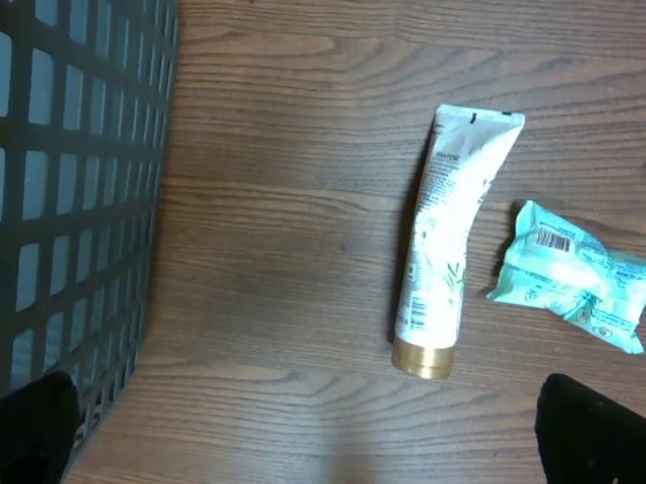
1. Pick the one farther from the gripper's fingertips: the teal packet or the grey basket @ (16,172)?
teal packet
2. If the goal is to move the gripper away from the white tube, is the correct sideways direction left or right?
left
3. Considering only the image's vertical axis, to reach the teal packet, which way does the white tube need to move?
down
